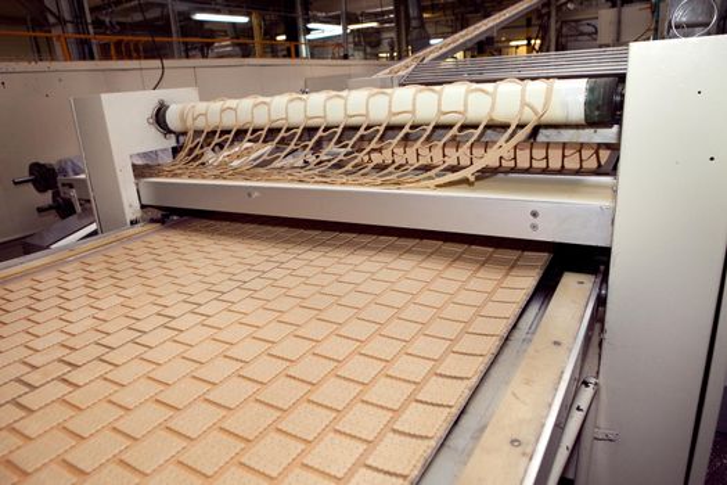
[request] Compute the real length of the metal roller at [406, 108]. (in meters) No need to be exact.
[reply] 1.1m
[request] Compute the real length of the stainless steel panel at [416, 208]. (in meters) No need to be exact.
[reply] 1.1m
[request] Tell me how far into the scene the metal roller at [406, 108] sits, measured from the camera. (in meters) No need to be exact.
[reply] 1.5m
